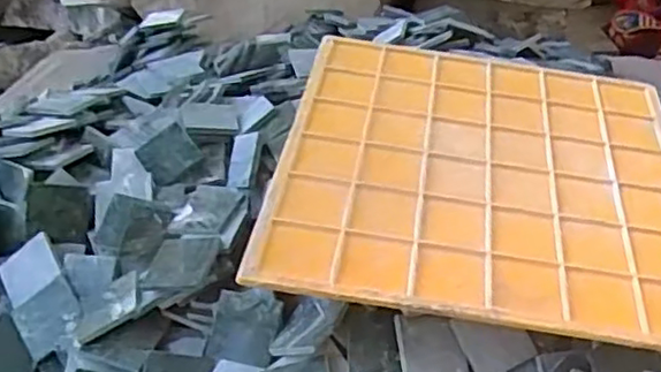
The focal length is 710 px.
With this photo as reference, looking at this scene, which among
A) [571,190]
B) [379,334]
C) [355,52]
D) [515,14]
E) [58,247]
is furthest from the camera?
[515,14]

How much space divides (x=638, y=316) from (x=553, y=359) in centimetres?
6.7

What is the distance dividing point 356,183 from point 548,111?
205 millimetres

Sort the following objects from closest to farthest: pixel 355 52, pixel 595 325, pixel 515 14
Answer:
pixel 595 325, pixel 355 52, pixel 515 14

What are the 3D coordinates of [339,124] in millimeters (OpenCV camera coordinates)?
(8, -51, 595)

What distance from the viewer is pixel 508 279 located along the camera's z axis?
0.479 meters

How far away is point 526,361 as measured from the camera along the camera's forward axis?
49.0 centimetres

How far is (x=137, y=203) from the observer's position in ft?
1.991

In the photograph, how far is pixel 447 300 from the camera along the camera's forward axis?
466 mm

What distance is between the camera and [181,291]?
0.535 metres

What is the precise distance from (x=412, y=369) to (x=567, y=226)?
6.24 inches

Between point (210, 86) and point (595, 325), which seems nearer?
point (595, 325)

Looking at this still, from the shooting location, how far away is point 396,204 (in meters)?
0.528

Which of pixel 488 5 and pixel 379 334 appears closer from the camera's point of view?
pixel 379 334

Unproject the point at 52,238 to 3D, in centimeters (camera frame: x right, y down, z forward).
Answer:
(-23.0, 4.4, 61.6)

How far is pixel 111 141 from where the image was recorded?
0.683 m

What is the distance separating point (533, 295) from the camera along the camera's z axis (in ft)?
1.532

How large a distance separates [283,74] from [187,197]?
249mm

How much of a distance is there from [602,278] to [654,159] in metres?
0.154

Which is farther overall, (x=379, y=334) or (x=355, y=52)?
(x=355, y=52)

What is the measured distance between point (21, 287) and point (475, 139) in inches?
15.26

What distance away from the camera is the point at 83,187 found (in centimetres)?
62.6

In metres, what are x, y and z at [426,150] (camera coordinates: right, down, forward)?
(0.079, -0.029, 0.576)
